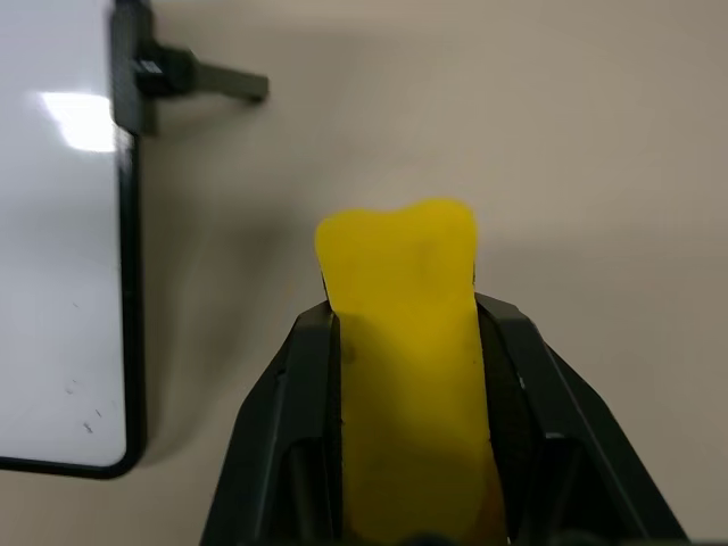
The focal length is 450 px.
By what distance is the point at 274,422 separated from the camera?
64 millimetres

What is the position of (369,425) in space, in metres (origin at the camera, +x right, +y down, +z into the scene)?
(0.002, 0.028, 0.082)

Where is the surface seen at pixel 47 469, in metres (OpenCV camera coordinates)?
(-0.089, 0.056, 0.126)

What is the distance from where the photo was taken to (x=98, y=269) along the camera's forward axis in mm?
116

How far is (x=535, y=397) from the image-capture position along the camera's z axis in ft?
0.214

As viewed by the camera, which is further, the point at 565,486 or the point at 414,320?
the point at 414,320

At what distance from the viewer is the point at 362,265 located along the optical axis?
0.303ft

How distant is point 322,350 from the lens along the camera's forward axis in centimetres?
7.7

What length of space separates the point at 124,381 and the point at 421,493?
0.293 feet

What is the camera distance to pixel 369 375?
0.278 ft

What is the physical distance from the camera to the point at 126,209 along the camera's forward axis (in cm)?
11.2

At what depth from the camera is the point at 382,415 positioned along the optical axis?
0.082 metres

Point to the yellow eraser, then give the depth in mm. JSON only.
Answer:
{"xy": [399, 250], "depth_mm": 93}

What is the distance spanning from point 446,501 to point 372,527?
0.014 metres

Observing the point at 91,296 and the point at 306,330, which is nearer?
the point at 306,330

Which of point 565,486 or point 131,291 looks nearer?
point 565,486

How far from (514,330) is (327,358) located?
0.033 metres
